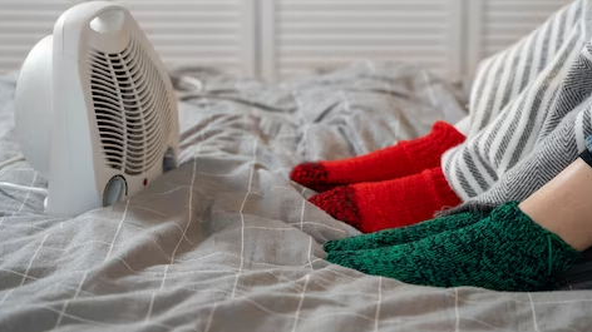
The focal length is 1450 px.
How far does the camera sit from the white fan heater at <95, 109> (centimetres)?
Somewhere near 153 centimetres.

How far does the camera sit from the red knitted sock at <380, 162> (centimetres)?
Somewhere near 172 centimetres.

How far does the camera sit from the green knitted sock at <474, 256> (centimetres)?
Somewhere near 137 centimetres.

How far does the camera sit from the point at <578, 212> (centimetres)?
Somewhere near 138 centimetres.

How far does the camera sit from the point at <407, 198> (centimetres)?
Somewhere near 157 centimetres.

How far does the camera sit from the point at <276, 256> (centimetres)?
Somewhere near 141 centimetres.

